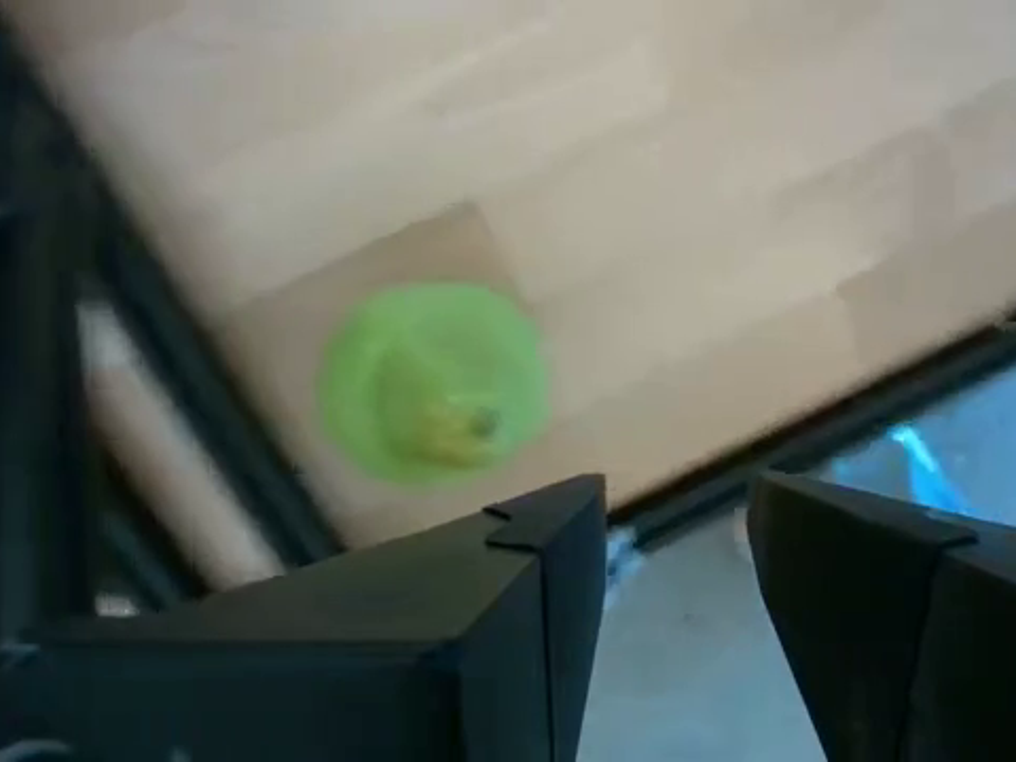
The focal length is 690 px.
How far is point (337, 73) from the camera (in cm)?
25.3
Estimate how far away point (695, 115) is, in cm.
26.7
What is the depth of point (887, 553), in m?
0.07
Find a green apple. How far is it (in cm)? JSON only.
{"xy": [434, 382], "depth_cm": 27.8}
